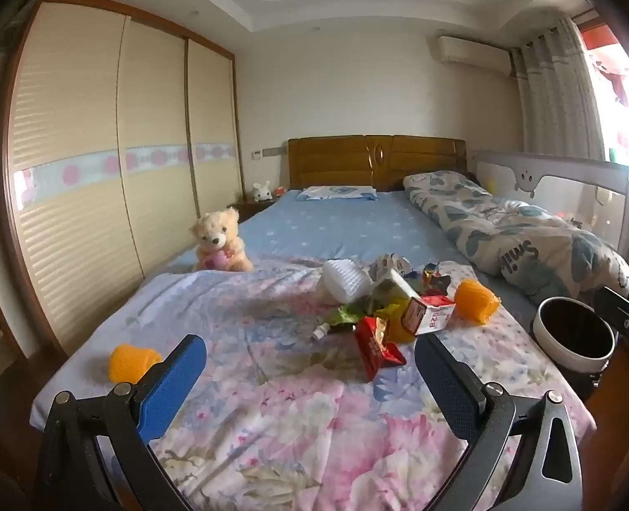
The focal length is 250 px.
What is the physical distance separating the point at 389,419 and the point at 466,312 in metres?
0.25

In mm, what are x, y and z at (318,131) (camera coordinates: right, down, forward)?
(48, -1227, 2319)

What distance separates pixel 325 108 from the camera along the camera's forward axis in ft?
7.29

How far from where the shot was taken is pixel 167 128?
151.4cm

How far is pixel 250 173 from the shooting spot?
2.62m

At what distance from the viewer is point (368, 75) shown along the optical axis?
6.584ft

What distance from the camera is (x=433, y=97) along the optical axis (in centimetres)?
193.4

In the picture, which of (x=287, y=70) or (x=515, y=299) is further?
(x=287, y=70)

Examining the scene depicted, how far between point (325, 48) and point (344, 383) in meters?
2.84

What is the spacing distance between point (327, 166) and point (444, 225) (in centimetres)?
152.5

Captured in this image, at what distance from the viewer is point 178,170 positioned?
1708 millimetres

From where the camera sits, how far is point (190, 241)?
1.92 metres

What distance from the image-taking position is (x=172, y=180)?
65.17 inches

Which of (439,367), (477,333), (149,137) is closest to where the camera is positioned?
(439,367)

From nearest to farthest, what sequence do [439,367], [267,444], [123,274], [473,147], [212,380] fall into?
1. [439,367]
2. [267,444]
3. [212,380]
4. [123,274]
5. [473,147]

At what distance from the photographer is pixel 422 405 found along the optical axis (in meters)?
0.23

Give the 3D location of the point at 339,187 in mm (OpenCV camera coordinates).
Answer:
(232, -621, 2266)

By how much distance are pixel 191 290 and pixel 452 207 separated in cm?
125.5

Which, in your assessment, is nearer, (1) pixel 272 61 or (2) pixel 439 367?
(2) pixel 439 367

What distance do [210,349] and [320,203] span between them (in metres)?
1.64

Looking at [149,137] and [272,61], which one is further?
[272,61]

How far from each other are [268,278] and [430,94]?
96.45 inches

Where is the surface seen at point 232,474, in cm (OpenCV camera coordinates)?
(-7.7, 20.8, 16.6)
